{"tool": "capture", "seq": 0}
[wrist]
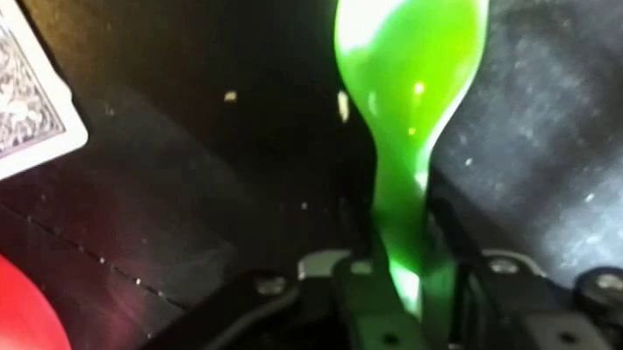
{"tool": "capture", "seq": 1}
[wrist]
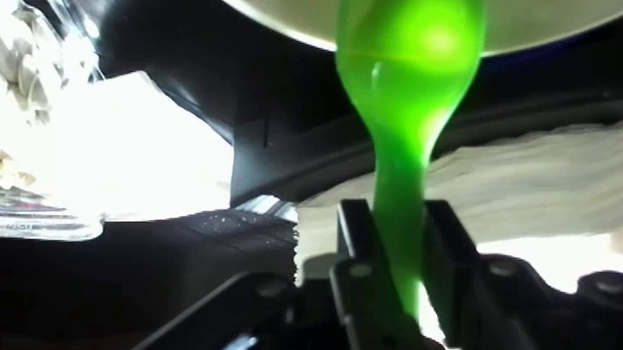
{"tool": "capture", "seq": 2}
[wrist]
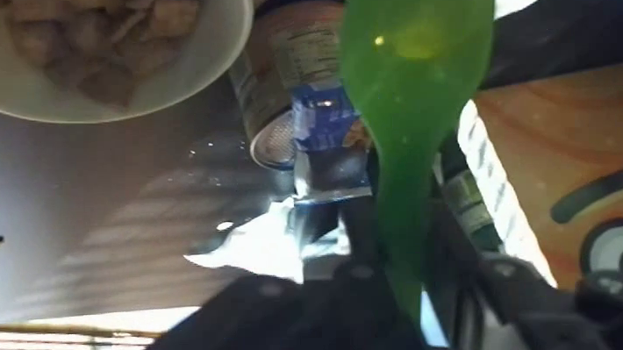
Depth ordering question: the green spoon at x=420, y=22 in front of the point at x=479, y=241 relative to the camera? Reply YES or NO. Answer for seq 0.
YES.

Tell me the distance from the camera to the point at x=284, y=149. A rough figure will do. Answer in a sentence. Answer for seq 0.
Its depth is about 0.18 metres.

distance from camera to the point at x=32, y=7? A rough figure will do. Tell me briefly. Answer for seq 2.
Depth: 0.24 metres.

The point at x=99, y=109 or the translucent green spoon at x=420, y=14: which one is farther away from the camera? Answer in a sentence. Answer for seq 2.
The point at x=99, y=109 is deeper.

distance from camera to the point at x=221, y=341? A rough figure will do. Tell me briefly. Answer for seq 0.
0.10 metres or so.

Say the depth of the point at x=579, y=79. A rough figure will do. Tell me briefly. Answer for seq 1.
Roughly 0.23 metres from the viewpoint.

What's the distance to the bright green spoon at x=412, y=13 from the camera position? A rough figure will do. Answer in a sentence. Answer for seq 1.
I'd estimate 0.14 metres.

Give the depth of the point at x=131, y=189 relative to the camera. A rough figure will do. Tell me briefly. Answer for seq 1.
Somewhere near 0.40 metres.

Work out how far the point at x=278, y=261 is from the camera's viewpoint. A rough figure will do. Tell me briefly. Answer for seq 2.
Looks like 0.71 metres.

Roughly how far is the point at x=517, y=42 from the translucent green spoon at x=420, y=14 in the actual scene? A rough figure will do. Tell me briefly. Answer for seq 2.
roughly 0.33 metres

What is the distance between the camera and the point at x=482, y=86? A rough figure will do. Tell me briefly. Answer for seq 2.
Approximately 0.48 metres.

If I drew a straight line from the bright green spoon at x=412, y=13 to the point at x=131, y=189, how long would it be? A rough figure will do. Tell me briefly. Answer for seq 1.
Around 0.30 metres, point to point.

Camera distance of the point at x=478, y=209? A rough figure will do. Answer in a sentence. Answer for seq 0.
It's about 0.18 metres away.

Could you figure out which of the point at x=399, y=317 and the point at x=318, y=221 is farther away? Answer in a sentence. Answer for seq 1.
That would be the point at x=318, y=221.

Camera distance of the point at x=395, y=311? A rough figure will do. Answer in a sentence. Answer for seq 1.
It's about 0.11 metres away.

